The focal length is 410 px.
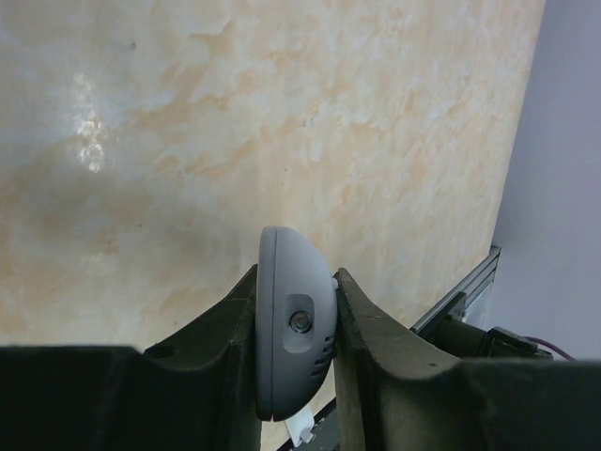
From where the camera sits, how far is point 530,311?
804 mm

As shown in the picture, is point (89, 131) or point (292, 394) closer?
point (292, 394)

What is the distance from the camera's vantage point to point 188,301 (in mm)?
217

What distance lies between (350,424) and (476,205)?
1.904ft

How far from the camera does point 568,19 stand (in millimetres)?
653

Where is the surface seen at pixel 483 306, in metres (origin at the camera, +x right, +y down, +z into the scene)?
(0.371, 0.165, 0.822)

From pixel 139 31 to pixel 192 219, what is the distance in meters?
0.087

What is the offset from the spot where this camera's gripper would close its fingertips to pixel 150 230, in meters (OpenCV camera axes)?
(-0.069, -0.017, 0.039)

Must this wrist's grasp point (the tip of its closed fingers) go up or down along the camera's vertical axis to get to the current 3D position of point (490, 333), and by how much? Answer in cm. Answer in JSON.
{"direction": "down", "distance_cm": 12.4}

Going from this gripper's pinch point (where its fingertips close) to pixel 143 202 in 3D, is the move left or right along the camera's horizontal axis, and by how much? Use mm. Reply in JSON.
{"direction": "left", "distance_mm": 70}

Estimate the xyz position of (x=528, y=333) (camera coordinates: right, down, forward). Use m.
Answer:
(0.461, 0.218, 0.817)

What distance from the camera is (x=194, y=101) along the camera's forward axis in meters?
0.188

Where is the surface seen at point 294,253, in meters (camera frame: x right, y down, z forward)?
(-0.002, 0.007, 0.103)

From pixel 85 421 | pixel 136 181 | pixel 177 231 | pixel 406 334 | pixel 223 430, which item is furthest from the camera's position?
pixel 177 231

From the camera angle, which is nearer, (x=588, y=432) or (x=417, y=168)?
(x=588, y=432)

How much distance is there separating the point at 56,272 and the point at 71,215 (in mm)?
23

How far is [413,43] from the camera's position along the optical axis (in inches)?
13.15

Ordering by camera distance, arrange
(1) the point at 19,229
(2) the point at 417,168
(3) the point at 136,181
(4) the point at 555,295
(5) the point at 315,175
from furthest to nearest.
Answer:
(4) the point at 555,295, (2) the point at 417,168, (5) the point at 315,175, (3) the point at 136,181, (1) the point at 19,229

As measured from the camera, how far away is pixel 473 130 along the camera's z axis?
50.9 centimetres

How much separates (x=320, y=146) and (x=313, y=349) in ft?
0.635

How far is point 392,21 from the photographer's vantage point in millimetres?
300

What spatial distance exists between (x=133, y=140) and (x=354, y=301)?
0.118 metres

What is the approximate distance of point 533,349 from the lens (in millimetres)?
498

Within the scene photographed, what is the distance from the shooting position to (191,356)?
0.073 m

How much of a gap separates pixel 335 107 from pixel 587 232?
0.654 meters

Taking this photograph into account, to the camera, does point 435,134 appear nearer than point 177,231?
No

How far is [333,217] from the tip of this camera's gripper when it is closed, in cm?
16.2
